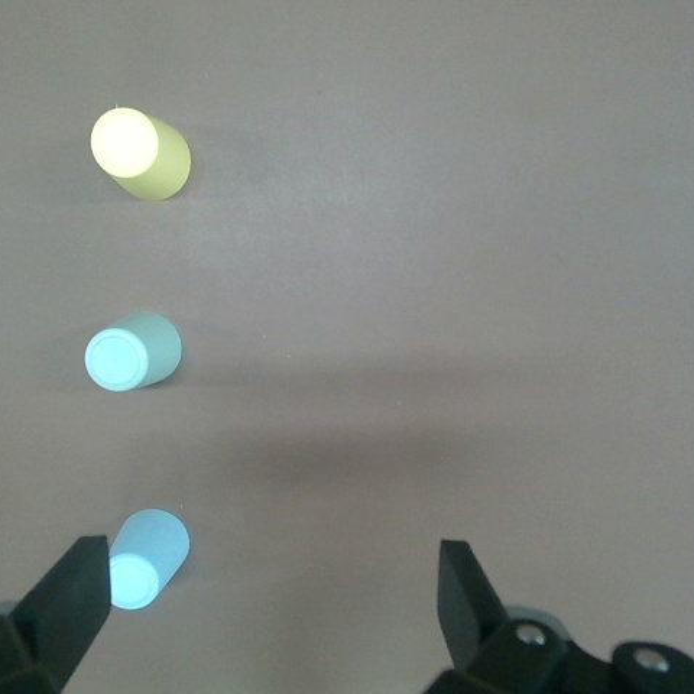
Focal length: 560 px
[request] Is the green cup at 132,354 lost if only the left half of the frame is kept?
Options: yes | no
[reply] no
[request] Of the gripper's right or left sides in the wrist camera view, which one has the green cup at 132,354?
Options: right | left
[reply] left
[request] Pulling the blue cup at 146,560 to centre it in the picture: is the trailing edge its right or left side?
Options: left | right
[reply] left
